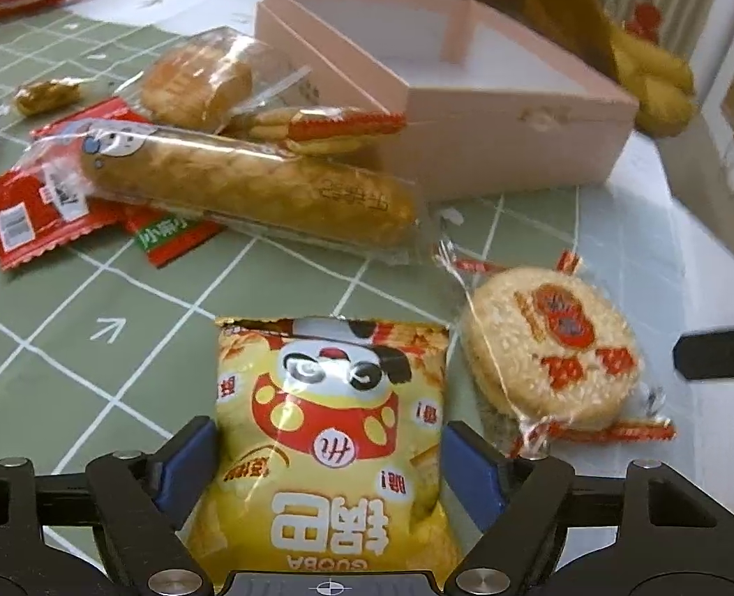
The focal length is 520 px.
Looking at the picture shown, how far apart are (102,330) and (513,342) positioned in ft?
0.510

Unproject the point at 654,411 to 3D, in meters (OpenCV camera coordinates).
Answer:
(0.131, 0.051, 0.208)

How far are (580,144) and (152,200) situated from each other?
0.253 meters

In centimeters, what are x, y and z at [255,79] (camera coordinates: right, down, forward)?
(-5.9, -12.0, 26.3)

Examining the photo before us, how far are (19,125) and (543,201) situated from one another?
33.2cm

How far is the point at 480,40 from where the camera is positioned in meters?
0.418

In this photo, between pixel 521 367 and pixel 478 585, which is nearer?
pixel 478 585

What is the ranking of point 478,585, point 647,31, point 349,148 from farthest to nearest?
point 647,31, point 349,148, point 478,585

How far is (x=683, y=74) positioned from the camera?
1.798m

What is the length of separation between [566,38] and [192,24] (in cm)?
51.4

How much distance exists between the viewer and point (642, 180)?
0.376 m

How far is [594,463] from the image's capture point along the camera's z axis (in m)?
0.185

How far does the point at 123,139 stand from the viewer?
0.200 meters

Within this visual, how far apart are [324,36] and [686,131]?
3.783 metres

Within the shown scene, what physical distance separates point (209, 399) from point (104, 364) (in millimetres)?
42

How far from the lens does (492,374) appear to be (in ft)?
0.614

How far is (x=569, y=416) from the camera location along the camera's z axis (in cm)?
17.5

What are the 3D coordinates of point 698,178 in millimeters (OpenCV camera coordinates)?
(1910, -680, 2497)

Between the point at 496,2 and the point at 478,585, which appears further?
the point at 496,2

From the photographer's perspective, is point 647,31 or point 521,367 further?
point 647,31

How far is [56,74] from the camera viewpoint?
313 mm

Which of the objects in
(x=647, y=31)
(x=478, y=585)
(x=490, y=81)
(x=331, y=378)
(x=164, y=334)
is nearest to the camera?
(x=478, y=585)

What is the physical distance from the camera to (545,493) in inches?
3.39
